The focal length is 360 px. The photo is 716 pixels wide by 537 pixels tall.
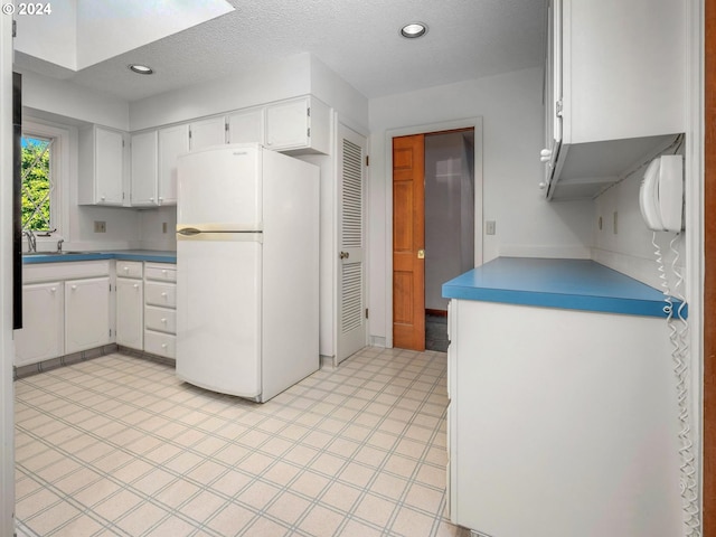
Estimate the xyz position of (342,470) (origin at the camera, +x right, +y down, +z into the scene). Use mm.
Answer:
(-67, 890, 1592)

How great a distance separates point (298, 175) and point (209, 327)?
1.17 m

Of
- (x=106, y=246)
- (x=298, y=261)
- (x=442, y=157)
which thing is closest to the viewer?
(x=298, y=261)

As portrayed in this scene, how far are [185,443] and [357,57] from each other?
8.86ft

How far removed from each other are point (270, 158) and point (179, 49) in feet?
3.87

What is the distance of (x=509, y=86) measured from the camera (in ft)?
9.45

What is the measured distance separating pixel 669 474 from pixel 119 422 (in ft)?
7.86

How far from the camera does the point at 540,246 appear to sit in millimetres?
2807

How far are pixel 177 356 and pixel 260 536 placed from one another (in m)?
1.56

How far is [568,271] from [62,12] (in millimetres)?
3853

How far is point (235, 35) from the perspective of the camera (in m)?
2.37

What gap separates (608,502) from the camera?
3.17 feet

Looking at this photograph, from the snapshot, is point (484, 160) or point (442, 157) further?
point (442, 157)

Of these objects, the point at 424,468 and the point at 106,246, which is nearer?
the point at 424,468

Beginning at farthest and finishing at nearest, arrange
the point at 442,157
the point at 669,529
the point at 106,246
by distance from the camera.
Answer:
the point at 442,157, the point at 106,246, the point at 669,529

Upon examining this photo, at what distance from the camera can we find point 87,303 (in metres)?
3.01

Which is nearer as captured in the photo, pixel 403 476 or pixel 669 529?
pixel 669 529

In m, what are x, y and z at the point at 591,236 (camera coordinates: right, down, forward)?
(1.70, -0.23, 2.63)

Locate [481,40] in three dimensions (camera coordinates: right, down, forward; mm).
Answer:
(828, -1524, 2418)

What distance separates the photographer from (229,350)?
224 cm

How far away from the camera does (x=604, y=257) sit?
6.95ft

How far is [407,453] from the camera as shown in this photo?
1.72m

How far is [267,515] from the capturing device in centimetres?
133
